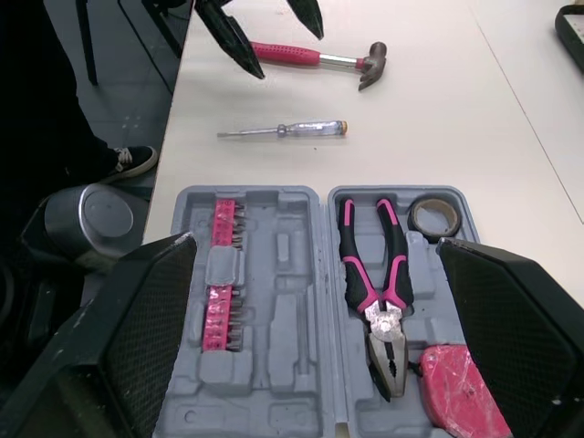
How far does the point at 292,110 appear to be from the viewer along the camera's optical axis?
391 millimetres

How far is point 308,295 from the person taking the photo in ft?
0.88

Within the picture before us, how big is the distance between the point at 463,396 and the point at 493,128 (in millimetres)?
288

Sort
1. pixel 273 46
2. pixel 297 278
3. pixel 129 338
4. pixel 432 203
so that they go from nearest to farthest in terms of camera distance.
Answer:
pixel 129 338, pixel 297 278, pixel 432 203, pixel 273 46

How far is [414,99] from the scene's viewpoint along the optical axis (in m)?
0.40

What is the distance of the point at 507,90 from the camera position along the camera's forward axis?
0.42m

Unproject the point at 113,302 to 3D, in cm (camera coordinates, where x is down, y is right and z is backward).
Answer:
(1.4, -3.2, -6.3)

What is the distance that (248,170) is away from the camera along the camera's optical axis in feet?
1.14

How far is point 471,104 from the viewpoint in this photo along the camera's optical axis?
404mm

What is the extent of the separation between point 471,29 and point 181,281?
0.56 meters

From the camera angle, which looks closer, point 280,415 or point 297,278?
point 280,415

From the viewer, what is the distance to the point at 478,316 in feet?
0.27

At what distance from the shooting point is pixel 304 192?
310mm

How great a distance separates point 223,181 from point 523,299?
0.30 metres

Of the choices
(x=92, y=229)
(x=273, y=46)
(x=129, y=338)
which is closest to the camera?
(x=129, y=338)

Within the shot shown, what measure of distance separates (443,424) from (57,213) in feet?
1.28

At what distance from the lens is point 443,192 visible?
12.34 inches

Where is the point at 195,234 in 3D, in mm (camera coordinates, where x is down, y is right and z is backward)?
(10, -82, -303)

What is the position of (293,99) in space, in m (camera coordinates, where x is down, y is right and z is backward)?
(-0.140, 0.001, -0.402)

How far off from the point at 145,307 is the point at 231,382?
190 mm

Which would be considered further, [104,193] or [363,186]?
[104,193]

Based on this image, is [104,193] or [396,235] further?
[104,193]

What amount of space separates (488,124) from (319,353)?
0.31 metres
